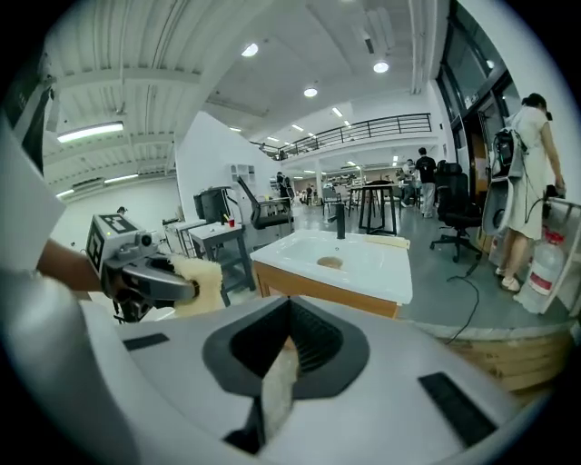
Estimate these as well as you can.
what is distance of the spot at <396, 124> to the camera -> Roughly 3889 mm.
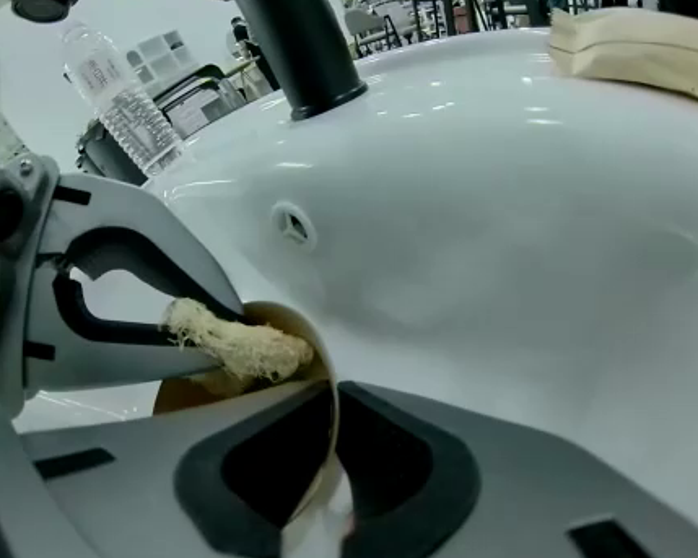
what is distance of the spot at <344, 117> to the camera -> Roughly 94 mm.
